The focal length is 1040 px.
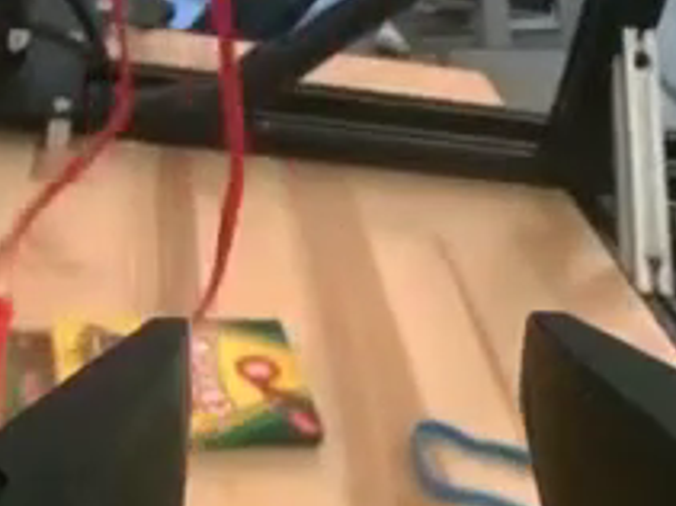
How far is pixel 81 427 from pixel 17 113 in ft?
1.695

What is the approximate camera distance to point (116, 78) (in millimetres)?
603

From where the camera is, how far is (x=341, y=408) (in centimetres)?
42.5

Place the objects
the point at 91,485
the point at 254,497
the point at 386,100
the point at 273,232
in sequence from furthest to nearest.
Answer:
the point at 386,100
the point at 273,232
the point at 254,497
the point at 91,485

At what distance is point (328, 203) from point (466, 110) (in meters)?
0.149

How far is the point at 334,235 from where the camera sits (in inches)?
21.48

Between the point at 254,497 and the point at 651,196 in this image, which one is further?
the point at 651,196

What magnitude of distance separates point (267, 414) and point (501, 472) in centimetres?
9.4

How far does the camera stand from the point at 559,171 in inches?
25.19

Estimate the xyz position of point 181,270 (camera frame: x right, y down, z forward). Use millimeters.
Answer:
(-75, 8, 487)

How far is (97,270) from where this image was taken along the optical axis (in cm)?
47.3

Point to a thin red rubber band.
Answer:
[232, 126]

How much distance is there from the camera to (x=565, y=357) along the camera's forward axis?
0.097m

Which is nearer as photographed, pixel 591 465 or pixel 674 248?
pixel 591 465

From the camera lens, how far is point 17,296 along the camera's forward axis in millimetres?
444

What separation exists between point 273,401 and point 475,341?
12.3cm

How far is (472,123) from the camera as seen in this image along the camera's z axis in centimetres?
66.6

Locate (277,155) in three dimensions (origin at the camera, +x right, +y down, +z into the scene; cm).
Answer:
(-3.7, -5.8, 60.8)
